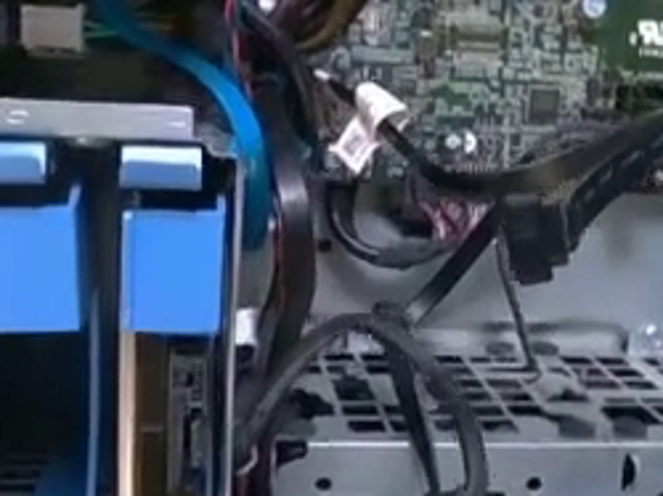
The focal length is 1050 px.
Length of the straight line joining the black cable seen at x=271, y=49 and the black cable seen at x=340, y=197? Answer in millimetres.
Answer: 97 mm
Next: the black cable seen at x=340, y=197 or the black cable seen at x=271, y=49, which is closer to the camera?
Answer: the black cable seen at x=271, y=49
